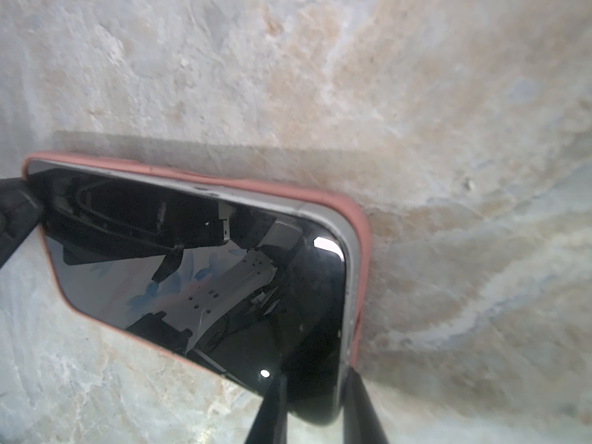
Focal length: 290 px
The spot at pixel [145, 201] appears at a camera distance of 10.5 centimetres.
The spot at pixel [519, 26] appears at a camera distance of 6.0 centimetres.
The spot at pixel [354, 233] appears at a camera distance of 8.0 centimetres.
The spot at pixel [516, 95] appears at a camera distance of 6.3 centimetres.
